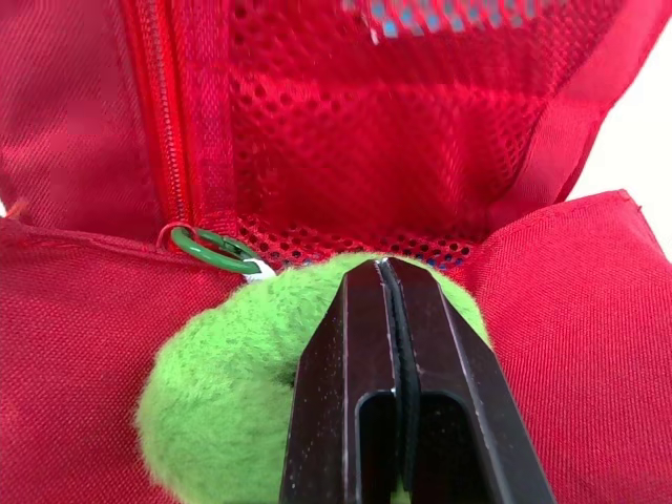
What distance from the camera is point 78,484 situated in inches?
2.53

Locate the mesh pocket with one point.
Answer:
(368, 126)

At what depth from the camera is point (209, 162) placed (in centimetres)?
9.7

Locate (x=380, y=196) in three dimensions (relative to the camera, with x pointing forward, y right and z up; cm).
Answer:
(12.5, 1.3, 1.7)

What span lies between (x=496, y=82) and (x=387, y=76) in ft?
0.12

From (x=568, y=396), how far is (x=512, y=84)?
8.8cm

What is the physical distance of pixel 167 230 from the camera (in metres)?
0.10

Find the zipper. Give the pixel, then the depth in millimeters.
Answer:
(159, 105), 85 millimeters

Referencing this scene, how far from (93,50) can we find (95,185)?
0.03 m

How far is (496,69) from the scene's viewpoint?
0.11 meters

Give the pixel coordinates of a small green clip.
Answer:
(215, 251)

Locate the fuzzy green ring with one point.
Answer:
[211, 421]

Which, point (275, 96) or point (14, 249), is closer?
point (14, 249)

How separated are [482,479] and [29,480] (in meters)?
0.07

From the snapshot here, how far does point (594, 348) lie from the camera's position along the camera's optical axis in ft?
0.26

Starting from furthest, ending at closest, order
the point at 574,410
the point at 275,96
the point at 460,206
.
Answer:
1. the point at 460,206
2. the point at 275,96
3. the point at 574,410

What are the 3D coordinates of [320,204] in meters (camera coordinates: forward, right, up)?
(0.118, -0.005, 0.014)

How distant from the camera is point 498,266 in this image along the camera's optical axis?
0.318ft

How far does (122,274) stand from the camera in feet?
0.26

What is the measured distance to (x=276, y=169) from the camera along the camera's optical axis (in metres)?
0.11

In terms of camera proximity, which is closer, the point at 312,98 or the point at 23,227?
the point at 23,227
